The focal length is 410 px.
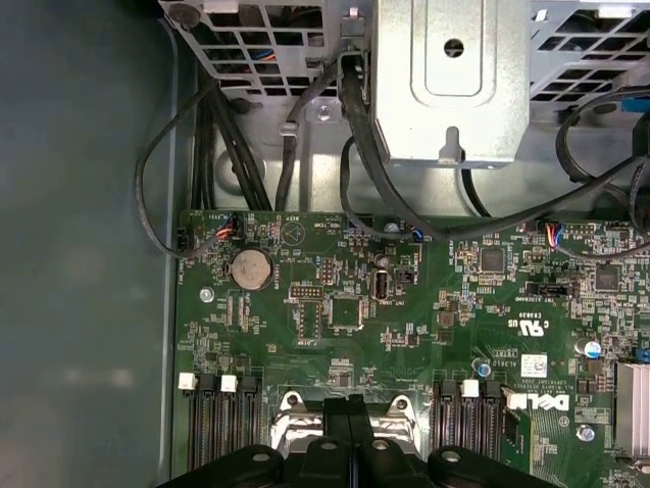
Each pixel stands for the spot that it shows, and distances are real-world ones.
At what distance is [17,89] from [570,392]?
256 mm

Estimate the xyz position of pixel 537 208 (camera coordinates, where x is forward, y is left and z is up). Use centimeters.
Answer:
(19.6, -10.3, 1.7)

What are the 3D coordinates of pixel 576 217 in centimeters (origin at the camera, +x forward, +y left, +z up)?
(21.5, -13.4, 1.4)

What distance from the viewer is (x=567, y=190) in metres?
0.220

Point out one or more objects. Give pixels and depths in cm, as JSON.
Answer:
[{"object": "metal drive cage", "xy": [452, 82], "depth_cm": 12.7}, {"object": "green motherboard", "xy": [335, 306], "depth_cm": 20.8}]

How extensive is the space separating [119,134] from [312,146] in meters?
0.100

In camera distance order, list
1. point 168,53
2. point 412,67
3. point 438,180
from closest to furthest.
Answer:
1. point 412,67
2. point 168,53
3. point 438,180

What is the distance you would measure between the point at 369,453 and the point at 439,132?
95 millimetres

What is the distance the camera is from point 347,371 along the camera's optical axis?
0.678ft

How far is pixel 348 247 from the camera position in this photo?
20.9cm

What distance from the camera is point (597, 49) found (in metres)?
0.160

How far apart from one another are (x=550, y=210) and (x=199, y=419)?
20.3 cm

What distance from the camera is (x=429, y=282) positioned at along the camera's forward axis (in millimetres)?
207

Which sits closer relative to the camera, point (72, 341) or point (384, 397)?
point (72, 341)

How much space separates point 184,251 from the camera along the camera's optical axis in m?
0.198

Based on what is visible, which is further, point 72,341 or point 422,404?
point 422,404

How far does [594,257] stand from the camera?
0.654 feet

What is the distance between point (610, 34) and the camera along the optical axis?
0.149 m
